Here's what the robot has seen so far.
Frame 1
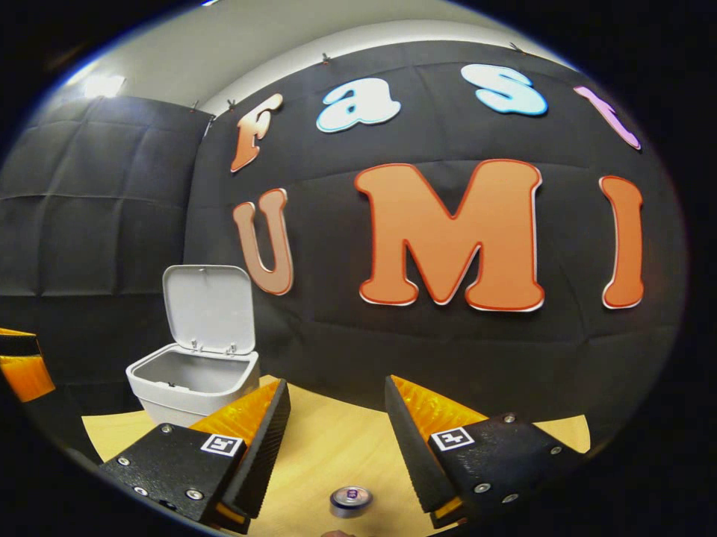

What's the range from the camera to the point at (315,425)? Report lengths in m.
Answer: 0.440 metres
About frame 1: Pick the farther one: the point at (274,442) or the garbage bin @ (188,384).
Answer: the garbage bin @ (188,384)
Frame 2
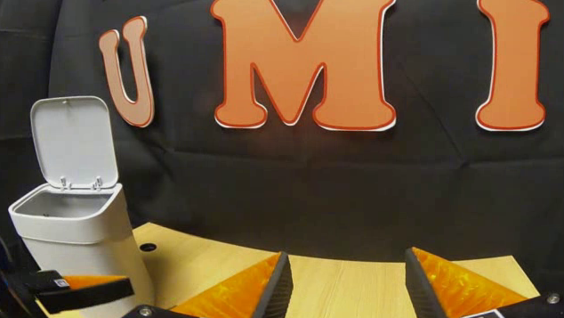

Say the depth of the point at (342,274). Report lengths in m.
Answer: 0.540 metres
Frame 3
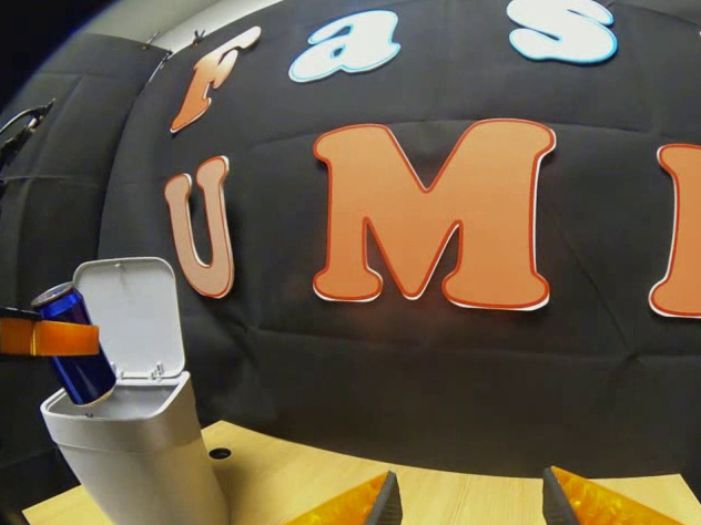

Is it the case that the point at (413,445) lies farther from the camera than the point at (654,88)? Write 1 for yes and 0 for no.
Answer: 1
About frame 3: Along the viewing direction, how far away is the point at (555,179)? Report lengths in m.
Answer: 0.380 metres
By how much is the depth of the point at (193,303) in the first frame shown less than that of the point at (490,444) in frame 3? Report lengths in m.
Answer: 0.080 metres
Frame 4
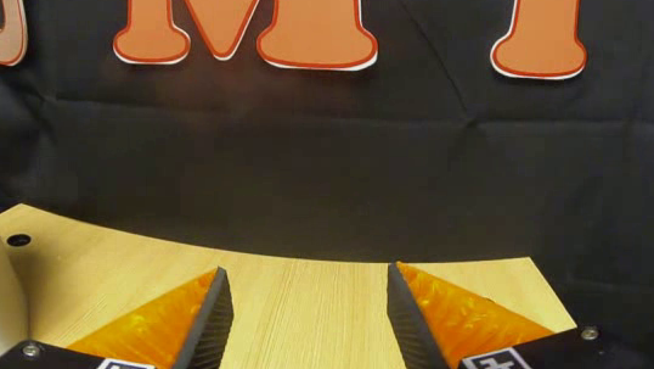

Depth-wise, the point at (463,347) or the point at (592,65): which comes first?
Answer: the point at (463,347)
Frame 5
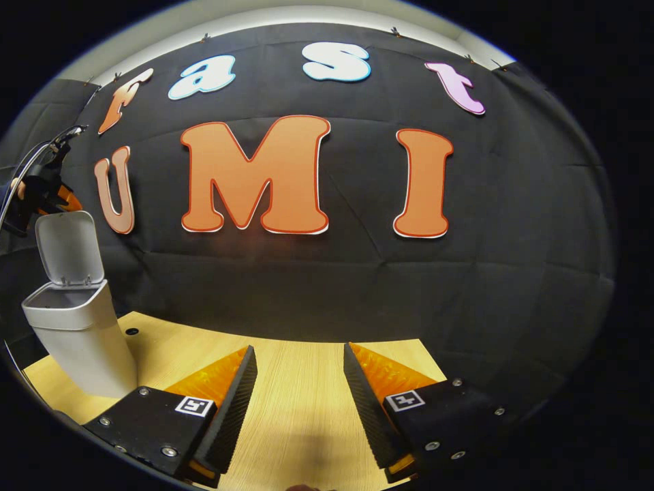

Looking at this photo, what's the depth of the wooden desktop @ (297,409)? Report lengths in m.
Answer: 0.291 metres
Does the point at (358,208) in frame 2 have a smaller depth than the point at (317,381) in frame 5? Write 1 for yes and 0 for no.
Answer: 0
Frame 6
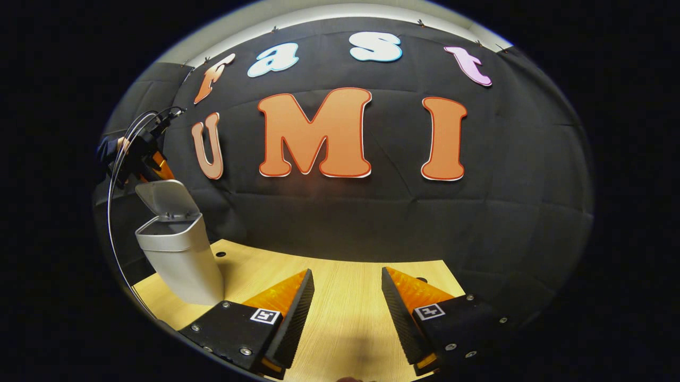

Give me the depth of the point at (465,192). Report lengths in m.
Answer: 0.412 metres
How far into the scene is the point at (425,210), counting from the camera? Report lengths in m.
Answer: 0.449 metres
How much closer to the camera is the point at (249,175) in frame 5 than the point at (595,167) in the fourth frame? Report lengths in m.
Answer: 0.078 metres
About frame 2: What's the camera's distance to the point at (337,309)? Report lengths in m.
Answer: 0.433 metres
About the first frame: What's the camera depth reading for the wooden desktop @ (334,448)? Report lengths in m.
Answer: 0.355 metres
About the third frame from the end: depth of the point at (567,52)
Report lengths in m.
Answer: 0.393 metres
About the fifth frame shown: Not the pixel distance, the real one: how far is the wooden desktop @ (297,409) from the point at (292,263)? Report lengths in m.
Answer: 0.343 metres
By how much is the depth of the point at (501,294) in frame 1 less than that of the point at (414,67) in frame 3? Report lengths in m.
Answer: 0.157 metres
